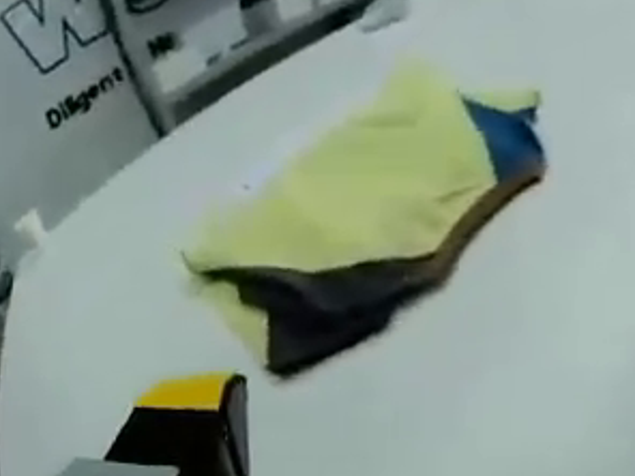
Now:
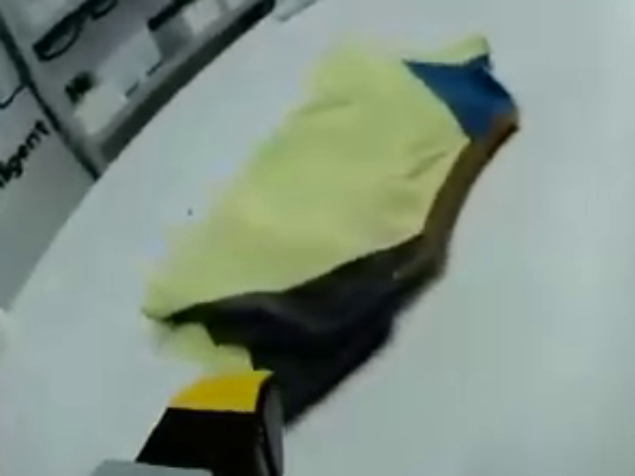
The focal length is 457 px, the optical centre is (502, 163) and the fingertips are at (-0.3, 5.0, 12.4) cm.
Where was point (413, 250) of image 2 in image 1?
[425, 263]
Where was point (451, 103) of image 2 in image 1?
[490, 146]
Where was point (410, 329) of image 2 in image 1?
[408, 325]
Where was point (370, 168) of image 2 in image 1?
[409, 183]
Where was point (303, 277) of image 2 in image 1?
[328, 265]
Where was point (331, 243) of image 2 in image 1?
[359, 241]
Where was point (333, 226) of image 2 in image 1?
[365, 226]
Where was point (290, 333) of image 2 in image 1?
[305, 307]
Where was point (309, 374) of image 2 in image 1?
[312, 342]
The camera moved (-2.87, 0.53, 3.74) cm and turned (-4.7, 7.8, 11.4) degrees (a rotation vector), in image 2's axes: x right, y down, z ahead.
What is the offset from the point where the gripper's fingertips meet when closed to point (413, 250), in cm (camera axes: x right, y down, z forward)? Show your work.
Same point in image 1: (425, 263)
Lens distortion: small
Corrected for the turn = (425, 263) rotated by (4.7, -7.8, -11.4) degrees = (379, 246)
Disparity in x = 379 - 413 = -34 px
Pixels from centre = 379 - 502 = -123 px
Depth = (focal length * move right - pixels from centre * move ahead) / disparity = (457 * (-2.87) - (-123) * 3.74) / (-34) = (-1311.59 - (-460.02)) / (-34) = -851.57 / (-34) = 25.0 cm
Right of the camera ≈ -5.0 cm
Down from the camera ≈ 4.9 cm
From the fingertips = (right, down, depth) - fingertips = (-5.0, 4.9, 25.0) - (-0.3, 5.0, 12.4) = (-4.7, -0.1, 12.6) cm
Between the fingers? no
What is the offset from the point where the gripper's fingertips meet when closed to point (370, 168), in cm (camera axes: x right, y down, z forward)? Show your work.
Same point in image 1: (409, 183)
Lens distortion: too large to triangulate
Depth ≈ 32.2 cm
Right of the camera ≈ -9.6 cm
Down from the camera ≈ 0.4 cm
From the fingertips = (right, down, depth) - fingertips = (-9.6, 0.4, 32.2) - (-0.3, 5.0, 12.4) = (-9.3, -4.6, 19.8) cm
Between the fingers? no
